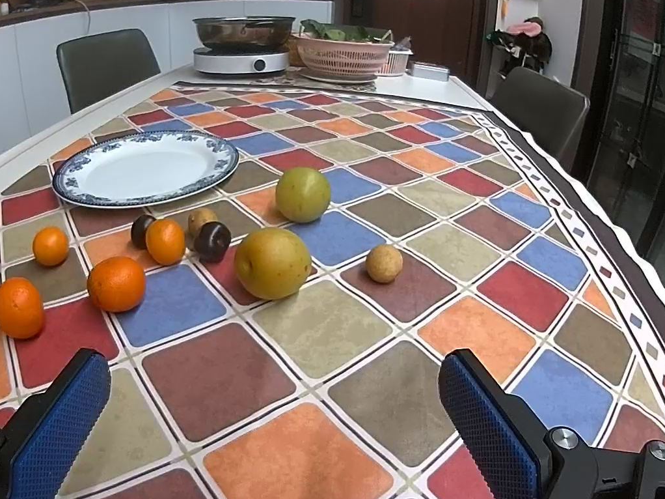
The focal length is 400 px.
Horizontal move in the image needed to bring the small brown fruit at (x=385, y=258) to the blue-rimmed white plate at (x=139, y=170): left.
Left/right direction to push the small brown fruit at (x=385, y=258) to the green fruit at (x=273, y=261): left.
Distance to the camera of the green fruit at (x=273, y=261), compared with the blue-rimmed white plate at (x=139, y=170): closer.
